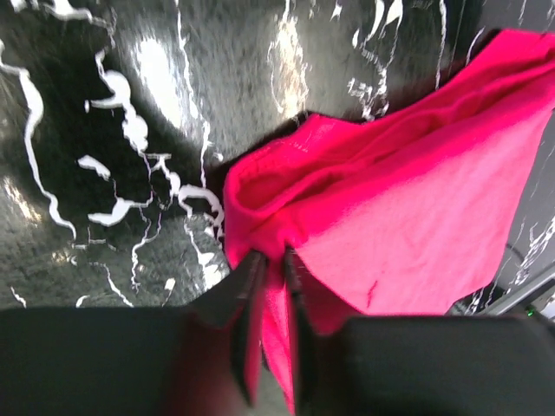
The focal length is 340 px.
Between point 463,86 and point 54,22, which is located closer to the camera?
point 54,22

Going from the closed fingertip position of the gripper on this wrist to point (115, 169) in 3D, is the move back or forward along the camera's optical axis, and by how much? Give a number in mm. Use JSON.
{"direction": "back", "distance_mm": 23}

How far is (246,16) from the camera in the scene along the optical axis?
0.407 feet

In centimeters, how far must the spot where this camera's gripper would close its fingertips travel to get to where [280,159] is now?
4.3

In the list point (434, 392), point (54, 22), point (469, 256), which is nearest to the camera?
point (434, 392)

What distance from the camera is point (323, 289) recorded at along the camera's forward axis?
0.096m

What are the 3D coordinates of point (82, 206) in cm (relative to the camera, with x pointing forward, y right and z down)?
(12.7, -7.4, -0.2)

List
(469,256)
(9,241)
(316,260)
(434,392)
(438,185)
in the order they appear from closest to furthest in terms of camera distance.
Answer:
(434,392), (9,241), (316,260), (438,185), (469,256)

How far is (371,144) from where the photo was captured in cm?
17.2

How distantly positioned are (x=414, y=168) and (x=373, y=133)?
2.8cm

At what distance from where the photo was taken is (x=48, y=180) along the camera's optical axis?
0.117 metres

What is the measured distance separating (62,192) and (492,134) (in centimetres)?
20.7

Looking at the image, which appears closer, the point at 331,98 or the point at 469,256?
the point at 331,98

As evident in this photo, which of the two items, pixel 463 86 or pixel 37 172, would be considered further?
pixel 463 86

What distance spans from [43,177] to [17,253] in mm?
32

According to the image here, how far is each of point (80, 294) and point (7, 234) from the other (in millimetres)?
39

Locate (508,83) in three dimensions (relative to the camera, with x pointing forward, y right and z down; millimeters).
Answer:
(195, 134, -74)

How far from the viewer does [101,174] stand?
12.5 cm

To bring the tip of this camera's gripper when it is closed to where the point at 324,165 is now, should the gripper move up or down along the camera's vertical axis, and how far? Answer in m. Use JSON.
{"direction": "up", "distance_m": 0.041}

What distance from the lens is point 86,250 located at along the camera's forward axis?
135 mm

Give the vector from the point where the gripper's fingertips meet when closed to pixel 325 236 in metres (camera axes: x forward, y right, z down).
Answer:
(0.003, 0.023, -0.008)

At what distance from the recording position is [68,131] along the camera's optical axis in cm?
11.3

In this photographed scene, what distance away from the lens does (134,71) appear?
115mm

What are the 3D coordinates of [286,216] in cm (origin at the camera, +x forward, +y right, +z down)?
(14.0, 0.3, 0.2)

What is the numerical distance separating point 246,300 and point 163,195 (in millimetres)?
73

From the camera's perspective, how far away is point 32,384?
1.16 inches

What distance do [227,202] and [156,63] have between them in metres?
0.059
